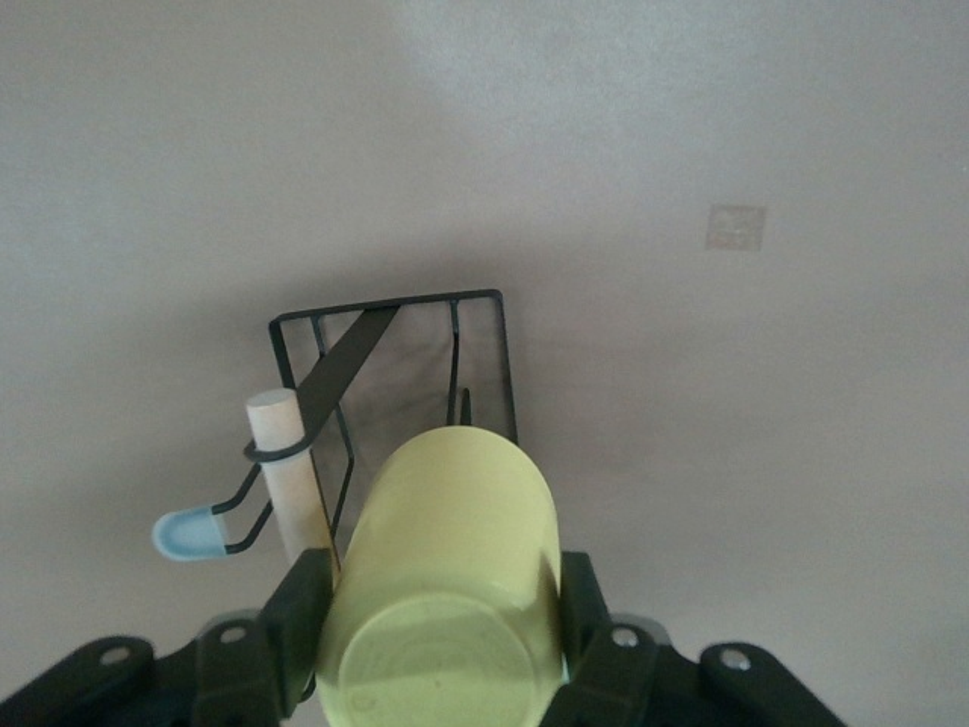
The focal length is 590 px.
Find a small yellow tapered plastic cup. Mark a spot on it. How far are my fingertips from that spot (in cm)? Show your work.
Where the fingertips would meet: at (449, 579), depth ≈ 16.4 cm
Small yellow tapered plastic cup: at (447, 583), depth ≈ 12.3 cm
Forward = object depth - fingertip depth = 12.3 - 16.4 = -4.1 cm
Right of the fingertips ≈ 0.2 cm
Down from the fingertips ≈ -1.4 cm
Distance = √(forward² + right² + down²) = √((-4.1)² + 0.2² + (-1.4)²) = 4.3 cm
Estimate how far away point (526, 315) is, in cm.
33.1
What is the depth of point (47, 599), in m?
0.408
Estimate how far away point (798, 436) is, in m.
0.350
